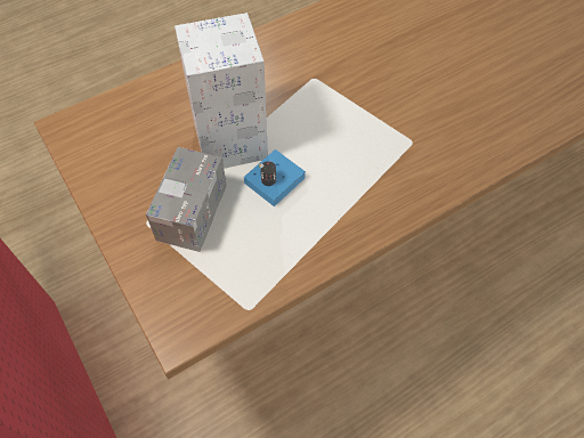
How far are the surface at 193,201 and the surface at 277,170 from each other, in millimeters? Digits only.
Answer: 183
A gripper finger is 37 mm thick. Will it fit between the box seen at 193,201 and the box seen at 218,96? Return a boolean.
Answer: false
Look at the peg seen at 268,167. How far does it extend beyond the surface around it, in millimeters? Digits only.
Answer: 38
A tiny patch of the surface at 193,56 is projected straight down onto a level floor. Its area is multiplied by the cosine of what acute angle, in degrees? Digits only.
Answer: 0
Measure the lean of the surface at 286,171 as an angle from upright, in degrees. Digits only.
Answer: 90
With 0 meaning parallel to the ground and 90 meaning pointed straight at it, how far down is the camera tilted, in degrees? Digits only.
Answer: 60
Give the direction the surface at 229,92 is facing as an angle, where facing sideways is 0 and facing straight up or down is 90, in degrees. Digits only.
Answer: 0
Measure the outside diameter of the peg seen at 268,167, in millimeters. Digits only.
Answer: 27
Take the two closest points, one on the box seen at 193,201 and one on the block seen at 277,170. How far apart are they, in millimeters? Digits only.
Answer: 32
